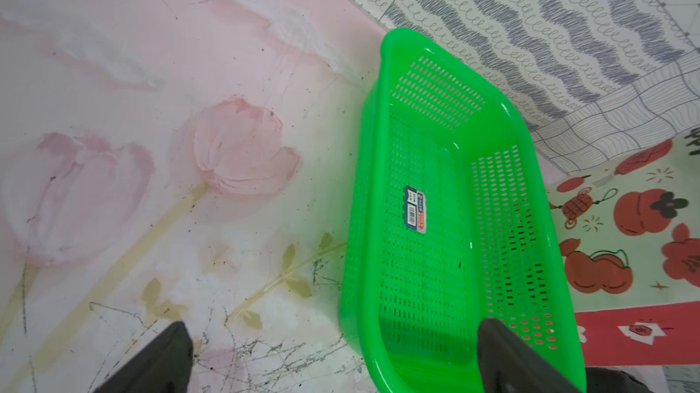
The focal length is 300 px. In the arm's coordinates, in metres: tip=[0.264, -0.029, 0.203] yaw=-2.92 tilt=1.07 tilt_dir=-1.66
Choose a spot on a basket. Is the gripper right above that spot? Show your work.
Basket: at (457, 260)
Where the gripper would land: (222, 344)
Gap right in the image ≈ 0.278 m
Gap up in the image ≈ 0.091 m
Image right, in the arm's axes = (cos(yaw), sin(yaw)) = (cos(-2.92), sin(-2.92)) = (-0.976, -0.220)
Image up, in the arm's axes = (-sin(yaw), cos(yaw)) = (0.220, -0.976)
Move = gap right × image right + gap up × image up = 0.278 × (-0.976, -0.220) + 0.091 × (0.220, -0.976) = (-0.251, -0.150) m
New position = tip + move = (0.264, -0.029) + (-0.251, -0.150) = (0.013, -0.179) m
Length of the move = √((-0.251)² + (-0.150)²) = 0.292 m
Lined up (within 0.02 m)? 0.292 ≥ 0.02, so no
